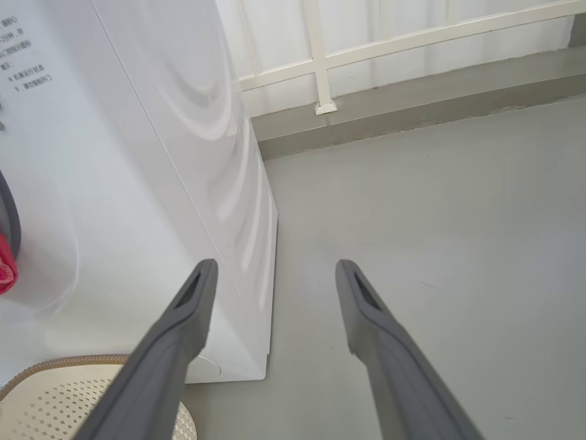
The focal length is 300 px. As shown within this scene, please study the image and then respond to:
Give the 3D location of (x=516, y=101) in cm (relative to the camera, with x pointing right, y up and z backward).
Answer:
(66.0, 34.9, -95.8)

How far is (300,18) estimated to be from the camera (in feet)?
3.161

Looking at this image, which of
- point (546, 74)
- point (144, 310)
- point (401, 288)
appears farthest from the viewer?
point (546, 74)

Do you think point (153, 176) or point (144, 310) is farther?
point (144, 310)

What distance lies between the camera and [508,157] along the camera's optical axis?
0.795m

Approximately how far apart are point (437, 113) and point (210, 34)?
772 mm

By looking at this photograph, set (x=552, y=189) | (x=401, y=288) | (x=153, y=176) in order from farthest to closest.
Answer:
(x=552, y=189) > (x=401, y=288) > (x=153, y=176)

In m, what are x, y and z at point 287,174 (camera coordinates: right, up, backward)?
(-0.020, 0.143, -0.964)

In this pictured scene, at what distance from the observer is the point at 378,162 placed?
0.907 m

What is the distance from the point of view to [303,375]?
46.3cm

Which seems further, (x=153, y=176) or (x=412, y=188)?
(x=412, y=188)

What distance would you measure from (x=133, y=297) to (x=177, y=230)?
112 mm

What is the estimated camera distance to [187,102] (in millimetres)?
331

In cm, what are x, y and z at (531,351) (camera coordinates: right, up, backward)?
(33.8, -18.7, -43.1)

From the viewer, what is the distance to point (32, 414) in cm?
39.0

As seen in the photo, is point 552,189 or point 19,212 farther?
point 552,189

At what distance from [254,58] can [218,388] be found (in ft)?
3.129

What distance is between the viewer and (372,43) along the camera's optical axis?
1013 mm

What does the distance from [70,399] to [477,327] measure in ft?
2.153

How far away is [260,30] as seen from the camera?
3.213 feet

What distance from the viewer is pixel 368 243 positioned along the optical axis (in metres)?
0.663

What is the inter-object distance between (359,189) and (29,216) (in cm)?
70.5

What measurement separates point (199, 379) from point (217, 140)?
35.7 centimetres
